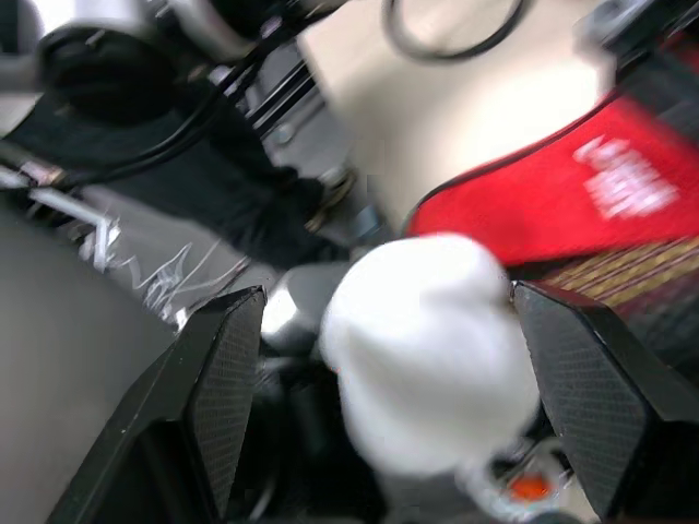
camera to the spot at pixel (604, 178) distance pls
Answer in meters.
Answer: 0.167 m from the camera.
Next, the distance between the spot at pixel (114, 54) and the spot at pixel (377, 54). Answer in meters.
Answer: Close to 0.160 m.
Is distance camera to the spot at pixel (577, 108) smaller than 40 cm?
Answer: yes
